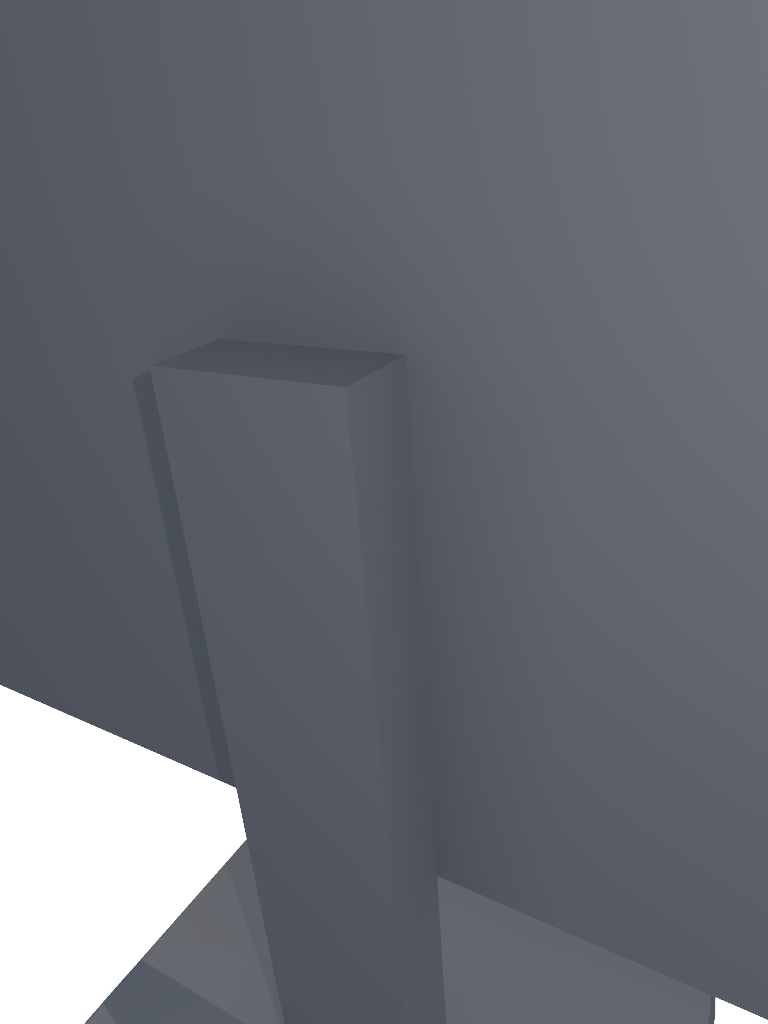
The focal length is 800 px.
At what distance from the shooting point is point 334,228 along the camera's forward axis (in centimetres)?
17.7

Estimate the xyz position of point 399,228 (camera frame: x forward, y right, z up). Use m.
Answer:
(0.169, 0.003, 0.060)

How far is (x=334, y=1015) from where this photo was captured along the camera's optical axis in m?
0.274

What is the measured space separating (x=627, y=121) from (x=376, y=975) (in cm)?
24.4

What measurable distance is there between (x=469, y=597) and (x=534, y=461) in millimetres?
43

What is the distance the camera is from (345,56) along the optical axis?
0.159m

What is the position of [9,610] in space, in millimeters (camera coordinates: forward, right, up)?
(329, -155, -41)

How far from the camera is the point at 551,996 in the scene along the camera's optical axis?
318 millimetres

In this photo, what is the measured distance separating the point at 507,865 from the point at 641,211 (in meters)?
0.184

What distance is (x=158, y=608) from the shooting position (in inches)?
10.76

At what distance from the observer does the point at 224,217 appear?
191 mm

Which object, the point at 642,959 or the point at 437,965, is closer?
the point at 642,959

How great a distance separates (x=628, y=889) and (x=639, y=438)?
0.129 metres

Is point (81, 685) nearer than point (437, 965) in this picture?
No

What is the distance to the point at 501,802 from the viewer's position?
226mm

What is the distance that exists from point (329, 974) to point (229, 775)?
75 mm

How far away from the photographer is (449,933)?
345 mm

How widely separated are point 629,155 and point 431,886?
21.3cm

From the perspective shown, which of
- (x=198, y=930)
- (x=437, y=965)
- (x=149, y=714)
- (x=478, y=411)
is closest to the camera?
(x=478, y=411)

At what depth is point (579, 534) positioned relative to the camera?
177 millimetres

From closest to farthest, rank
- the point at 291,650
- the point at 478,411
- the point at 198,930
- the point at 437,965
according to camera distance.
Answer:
the point at 478,411
the point at 291,650
the point at 437,965
the point at 198,930

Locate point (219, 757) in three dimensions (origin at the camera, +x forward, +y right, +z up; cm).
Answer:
(29.3, -6.1, -9.0)
